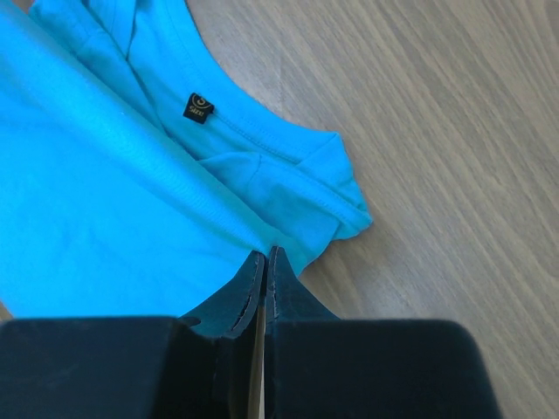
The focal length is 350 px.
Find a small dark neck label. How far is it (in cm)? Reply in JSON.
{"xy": [198, 108], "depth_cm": 20.9}
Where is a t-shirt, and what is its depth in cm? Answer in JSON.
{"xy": [136, 205], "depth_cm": 22.5}
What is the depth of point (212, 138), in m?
0.21
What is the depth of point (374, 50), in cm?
20.3
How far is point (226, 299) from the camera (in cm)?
8.9
